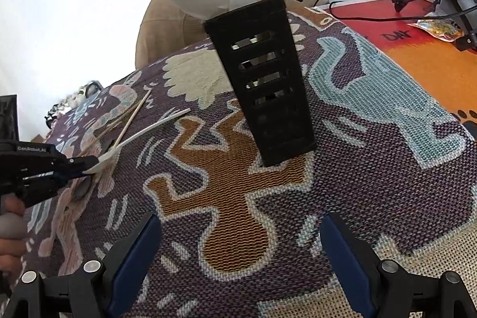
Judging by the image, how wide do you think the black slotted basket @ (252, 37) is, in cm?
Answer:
Approx. 4.3 cm.
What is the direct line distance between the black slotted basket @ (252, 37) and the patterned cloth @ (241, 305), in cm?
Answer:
Approx. 15.5 cm.
